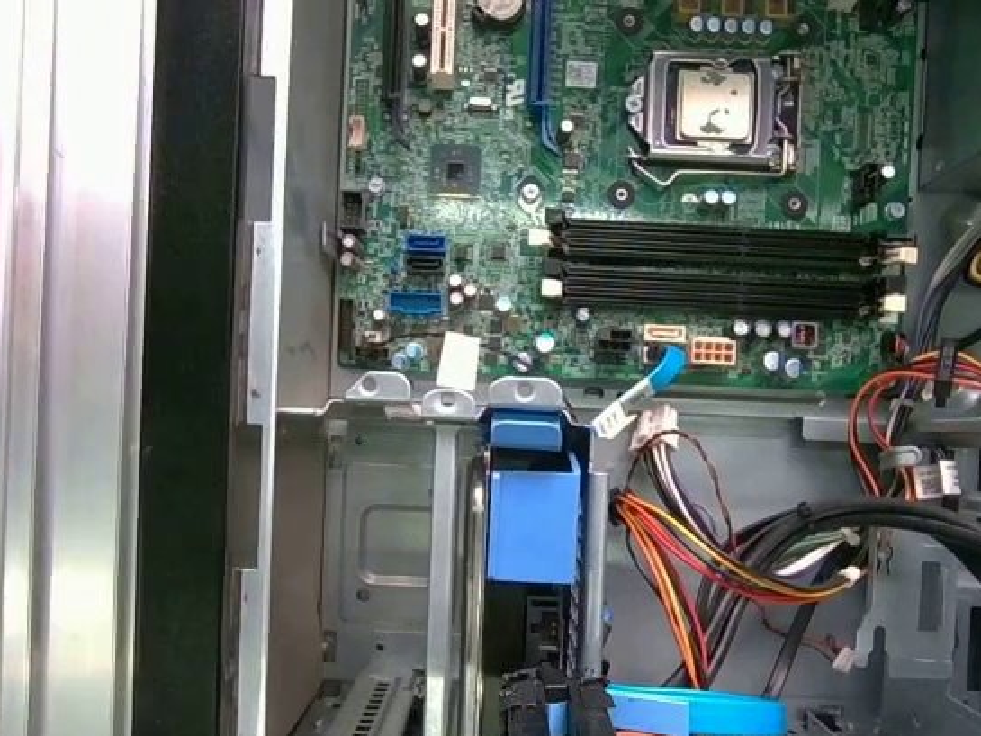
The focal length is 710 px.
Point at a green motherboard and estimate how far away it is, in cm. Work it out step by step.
Position in the image: (589, 184)
Edge pixels: (342, 181), (907, 197)
Size in the image = √((907 − 342)² + (197 − 181)²) = 565 px
Real size ≈ 24.4 cm
Depth = focal length × real size ÷ size in the image = 710 × 24.4 ÷ 565 = 30.7 cm
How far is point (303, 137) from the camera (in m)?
0.26
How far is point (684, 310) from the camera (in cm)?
30.2
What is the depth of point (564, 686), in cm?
15.8
